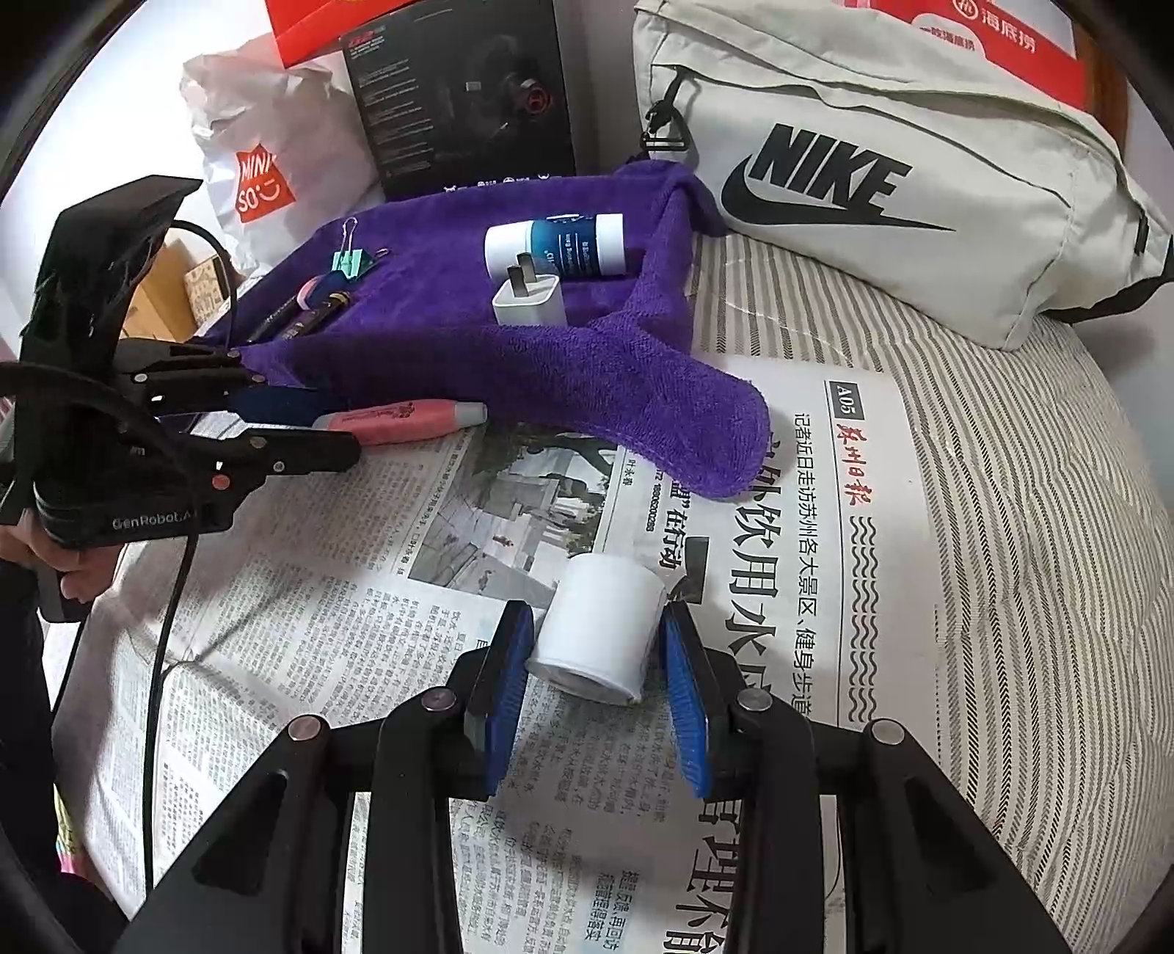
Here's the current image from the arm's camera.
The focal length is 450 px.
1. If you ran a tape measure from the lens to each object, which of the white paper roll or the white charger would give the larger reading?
the white charger
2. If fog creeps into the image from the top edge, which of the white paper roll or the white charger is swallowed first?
the white charger
